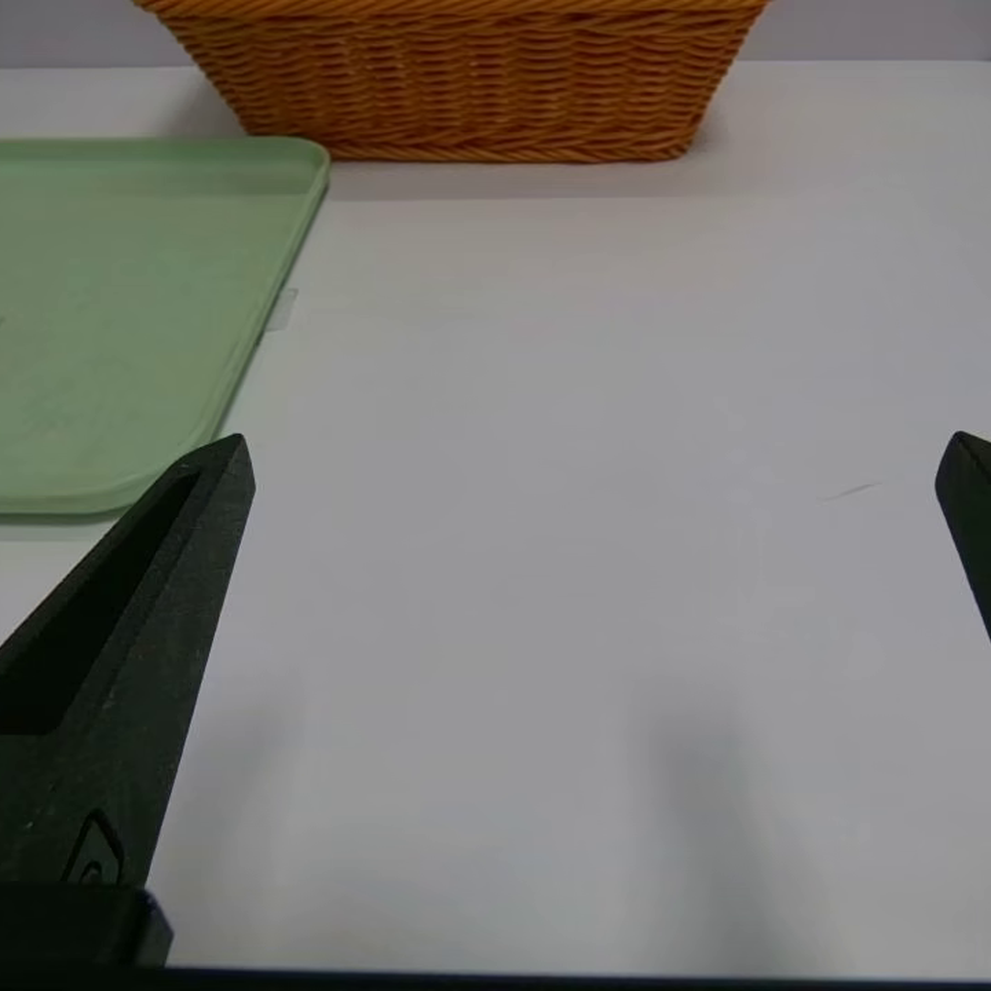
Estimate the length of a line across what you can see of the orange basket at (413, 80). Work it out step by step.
Physical size ≈ 23.9 cm
Edge pixels: (211, 81), (719, 81)
Apparent size = 719 - 211 = 508 px
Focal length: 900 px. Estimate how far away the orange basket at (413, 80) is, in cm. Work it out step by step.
Depth = focal length * physical size / apparent size = 900 * 23.9 / 508 = 42.3 cm
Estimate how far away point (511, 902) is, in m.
0.178
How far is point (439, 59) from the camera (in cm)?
40.4
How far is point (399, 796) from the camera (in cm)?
19.5
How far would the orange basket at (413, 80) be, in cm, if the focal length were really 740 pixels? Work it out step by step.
Depth = focal length * physical size / apparent size = 740 * 23.9 / 508 = 34.8 cm
